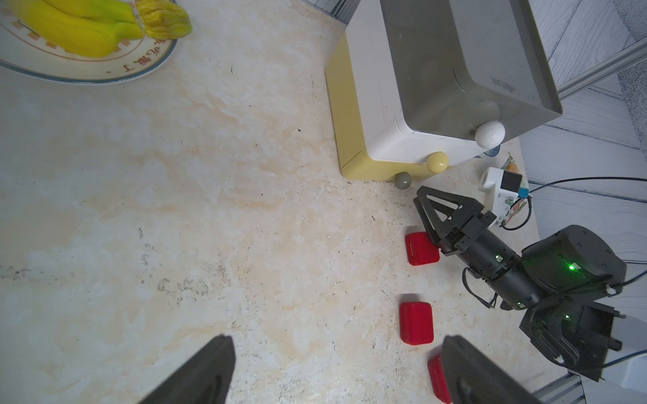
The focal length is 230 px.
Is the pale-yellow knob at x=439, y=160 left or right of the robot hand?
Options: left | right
right
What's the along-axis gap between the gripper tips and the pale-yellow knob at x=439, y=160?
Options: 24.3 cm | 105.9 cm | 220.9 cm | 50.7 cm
24.3 cm
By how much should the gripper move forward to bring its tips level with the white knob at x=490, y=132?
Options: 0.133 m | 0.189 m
0.189 m
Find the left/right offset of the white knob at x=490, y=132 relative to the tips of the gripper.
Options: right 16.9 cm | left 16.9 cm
right 16.9 cm
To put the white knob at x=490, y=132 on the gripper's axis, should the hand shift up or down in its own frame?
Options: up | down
up
